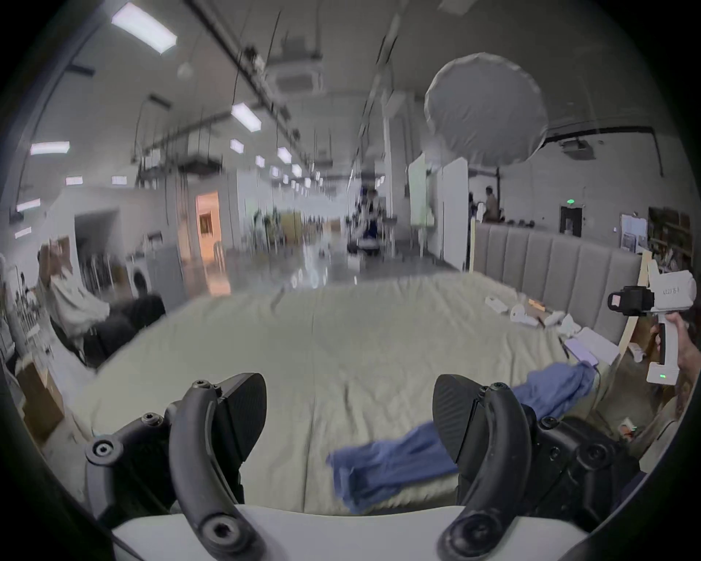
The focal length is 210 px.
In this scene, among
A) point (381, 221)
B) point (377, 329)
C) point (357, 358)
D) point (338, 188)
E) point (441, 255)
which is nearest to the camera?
point (357, 358)

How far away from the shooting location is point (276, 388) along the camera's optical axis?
46.6 cm

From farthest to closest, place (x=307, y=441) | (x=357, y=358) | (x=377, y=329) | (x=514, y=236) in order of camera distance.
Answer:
(x=514, y=236), (x=377, y=329), (x=357, y=358), (x=307, y=441)

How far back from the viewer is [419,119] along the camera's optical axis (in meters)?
4.77

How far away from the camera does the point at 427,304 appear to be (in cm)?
90.2

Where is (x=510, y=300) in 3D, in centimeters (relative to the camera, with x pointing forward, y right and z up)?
(83.4, 78.9, -9.4)

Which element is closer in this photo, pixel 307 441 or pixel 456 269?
pixel 307 441

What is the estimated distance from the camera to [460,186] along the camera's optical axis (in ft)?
8.61

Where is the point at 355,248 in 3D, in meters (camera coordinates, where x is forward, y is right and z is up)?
(4.319, 0.087, 0.683)

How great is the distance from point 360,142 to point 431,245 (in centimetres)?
477.0

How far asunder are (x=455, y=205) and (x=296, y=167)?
18.511ft

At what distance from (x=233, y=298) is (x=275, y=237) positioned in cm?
559.6

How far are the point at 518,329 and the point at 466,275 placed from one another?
701 millimetres

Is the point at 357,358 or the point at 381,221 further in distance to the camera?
the point at 381,221

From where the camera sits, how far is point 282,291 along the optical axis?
1192 millimetres

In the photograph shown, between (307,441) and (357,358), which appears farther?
(357,358)

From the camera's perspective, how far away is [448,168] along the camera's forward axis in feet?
9.71

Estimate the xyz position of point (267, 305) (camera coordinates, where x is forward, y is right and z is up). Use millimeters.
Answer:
(984, -419, -122)

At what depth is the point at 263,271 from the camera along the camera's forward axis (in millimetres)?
3963

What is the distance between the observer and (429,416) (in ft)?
1.18

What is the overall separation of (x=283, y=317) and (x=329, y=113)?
7035 mm

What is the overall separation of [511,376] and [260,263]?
5.09m

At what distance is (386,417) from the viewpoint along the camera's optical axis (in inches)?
14.79
